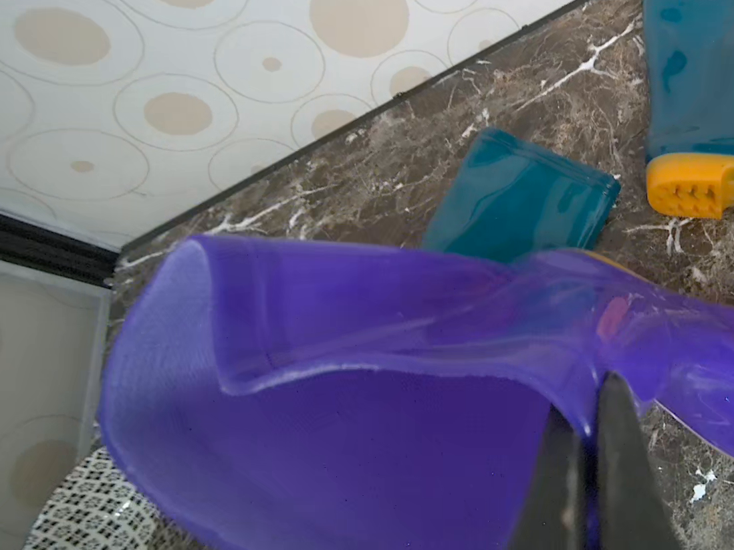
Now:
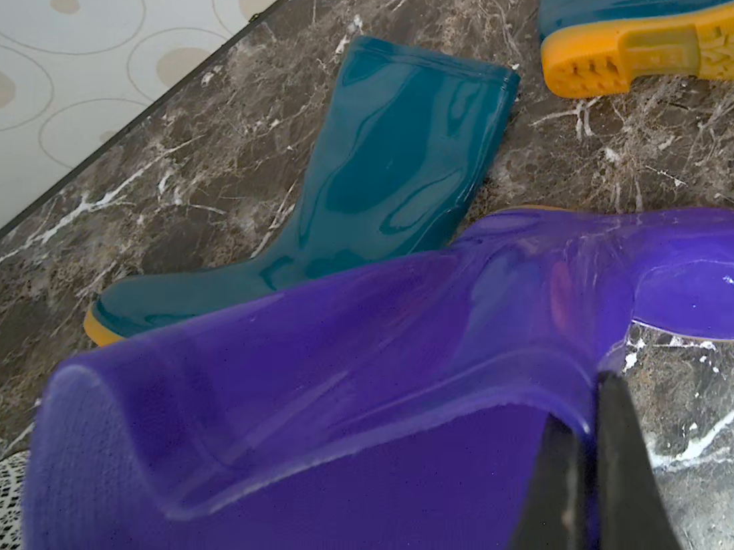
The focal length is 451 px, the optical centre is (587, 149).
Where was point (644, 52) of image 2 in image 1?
out of view
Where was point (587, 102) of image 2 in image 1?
[679, 221]
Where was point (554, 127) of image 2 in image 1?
[646, 237]
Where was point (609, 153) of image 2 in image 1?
[696, 272]
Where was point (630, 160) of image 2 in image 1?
[715, 283]
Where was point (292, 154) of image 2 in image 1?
[408, 216]
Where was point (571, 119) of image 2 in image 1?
[662, 233]
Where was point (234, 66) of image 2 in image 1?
[376, 132]
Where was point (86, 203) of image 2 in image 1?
[227, 223]
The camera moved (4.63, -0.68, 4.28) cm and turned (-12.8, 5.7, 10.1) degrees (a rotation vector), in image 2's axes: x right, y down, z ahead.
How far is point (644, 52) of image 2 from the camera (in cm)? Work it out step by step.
In image 1: out of view, so can't triangulate
Depth: about 34.5 cm
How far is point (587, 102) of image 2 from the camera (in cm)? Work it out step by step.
In image 1: (679, 221)
Lens distortion: small
With the camera's turn undone = (679, 221) rotated by (12.8, -5.7, -10.1) degrees = (635, 107)
Shift in x = 635 - 587 = 48 px
Pixels from centre = 635 - 587 = 48 px
Depth = (focal length * move right - pixels from centre * move ahead) / shift = (451 * 4.63 - 48 * 4.28) / 48 = (2088.13 - 205.44) / 48 = 1882.69 / 48 = 39.2 cm
